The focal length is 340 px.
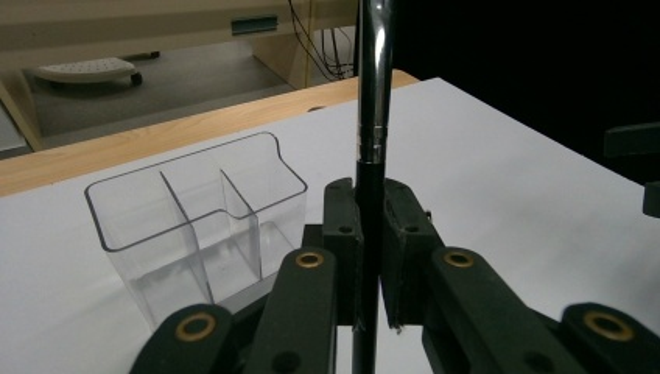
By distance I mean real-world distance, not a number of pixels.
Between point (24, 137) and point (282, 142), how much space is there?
1267mm

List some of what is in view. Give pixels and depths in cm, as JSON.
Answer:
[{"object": "holder", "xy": [193, 226], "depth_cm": 19.6}, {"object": "brush", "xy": [371, 117], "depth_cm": 8.9}]

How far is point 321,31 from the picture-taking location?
1787 millimetres

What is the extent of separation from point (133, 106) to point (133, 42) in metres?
0.416

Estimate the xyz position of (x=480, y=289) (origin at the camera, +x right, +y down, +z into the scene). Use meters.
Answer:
(0.027, 0.019, 0.062)

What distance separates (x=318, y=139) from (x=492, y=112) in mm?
307

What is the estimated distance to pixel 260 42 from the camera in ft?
6.564

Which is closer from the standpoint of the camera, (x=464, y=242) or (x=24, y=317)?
(x=24, y=317)

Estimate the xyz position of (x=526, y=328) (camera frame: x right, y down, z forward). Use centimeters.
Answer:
(3.1, 2.2, 5.2)

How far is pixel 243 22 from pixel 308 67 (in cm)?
41.7

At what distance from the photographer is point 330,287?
0.208 feet

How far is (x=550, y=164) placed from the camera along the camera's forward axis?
457 mm

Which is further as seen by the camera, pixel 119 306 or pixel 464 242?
pixel 464 242

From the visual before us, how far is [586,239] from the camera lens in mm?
356

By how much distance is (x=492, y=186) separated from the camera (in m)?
0.408

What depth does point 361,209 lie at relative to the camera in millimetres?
93

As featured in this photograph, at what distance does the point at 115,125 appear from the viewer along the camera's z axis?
1439 millimetres

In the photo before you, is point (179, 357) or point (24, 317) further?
point (24, 317)
